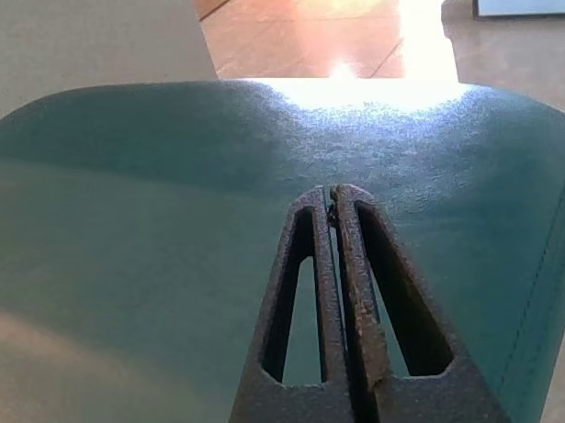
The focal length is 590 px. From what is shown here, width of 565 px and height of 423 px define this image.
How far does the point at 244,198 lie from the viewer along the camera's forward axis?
0.853 ft

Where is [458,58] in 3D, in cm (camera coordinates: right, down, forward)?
(51.0, -44.3, 170.9)

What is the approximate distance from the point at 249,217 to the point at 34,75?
0.584 meters

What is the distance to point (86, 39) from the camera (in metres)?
0.779

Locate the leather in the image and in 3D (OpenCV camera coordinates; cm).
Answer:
(108, 257), at (-7.5, 2.0, 25.4)

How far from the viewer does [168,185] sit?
0.946ft

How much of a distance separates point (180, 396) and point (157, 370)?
0.055ft

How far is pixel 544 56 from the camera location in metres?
1.599

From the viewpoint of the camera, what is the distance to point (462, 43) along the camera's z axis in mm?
1781

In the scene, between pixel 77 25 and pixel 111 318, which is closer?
pixel 111 318

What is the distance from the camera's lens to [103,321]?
22.3cm

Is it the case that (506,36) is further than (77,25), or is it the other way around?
(506,36)

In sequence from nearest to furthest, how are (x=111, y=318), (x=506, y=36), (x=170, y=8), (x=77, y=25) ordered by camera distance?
(x=111, y=318)
(x=77, y=25)
(x=170, y=8)
(x=506, y=36)

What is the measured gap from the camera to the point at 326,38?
80.95 inches

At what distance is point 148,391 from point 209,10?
262.0cm

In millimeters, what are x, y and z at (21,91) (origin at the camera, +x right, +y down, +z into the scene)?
(-315, -145, 715)

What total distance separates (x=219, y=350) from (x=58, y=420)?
0.187 feet

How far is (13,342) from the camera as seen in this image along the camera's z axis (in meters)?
0.229
